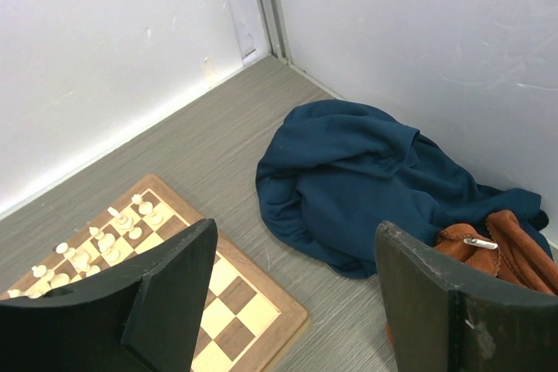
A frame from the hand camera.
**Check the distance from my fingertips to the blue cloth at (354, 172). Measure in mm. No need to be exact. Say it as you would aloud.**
Two hundred twenty-two millimetres.

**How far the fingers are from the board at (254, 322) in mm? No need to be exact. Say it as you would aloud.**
Two hundred thirty-seven millimetres.

